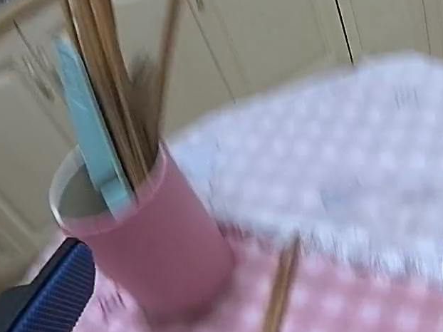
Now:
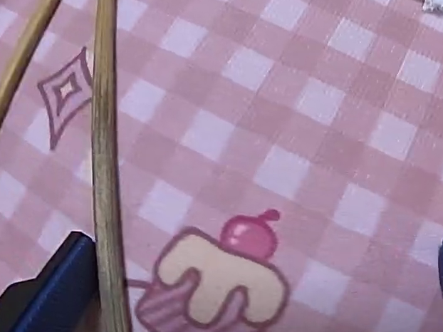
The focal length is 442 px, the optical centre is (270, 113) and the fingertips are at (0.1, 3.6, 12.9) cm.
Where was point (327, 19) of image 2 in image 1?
[433, 319]
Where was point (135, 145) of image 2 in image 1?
out of view
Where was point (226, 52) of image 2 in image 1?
out of view
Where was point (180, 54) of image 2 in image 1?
out of view
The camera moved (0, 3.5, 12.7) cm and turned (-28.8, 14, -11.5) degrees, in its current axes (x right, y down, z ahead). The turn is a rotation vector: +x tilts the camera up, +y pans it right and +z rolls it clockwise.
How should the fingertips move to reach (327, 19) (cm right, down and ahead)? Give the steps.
Same point in image 1: (433, 319)
Lens distortion: too large to triangulate
Depth by eye ~ 14.2 cm
Right of the camera = (x - centre x) * depth / focal length = (327 - 270) * 14.2 / 442 = 1.8 cm
Down from the camera = (y - centre y) * depth / focal length = (19 - 113) * 14.2 / 442 = -3.0 cm
Offset = (right, down, depth) - fingertips = (1.8, -3.0, 14.2) - (0.1, 3.6, 12.9) = (1.7, -6.6, 1.3) cm
Between the fingers? no
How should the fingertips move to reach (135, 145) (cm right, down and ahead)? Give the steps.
Same point in image 1: out of view, so can't triangulate
Depth by eye ~ 12.6 cm
Right of the camera ~ -4.0 cm
Down from the camera ~ 0.9 cm
Offset = (right, down, depth) - fingertips = (-4.0, 0.9, 12.6) - (0.1, 3.6, 12.9) = (-4.1, -2.7, -0.3) cm
Between the fingers? no
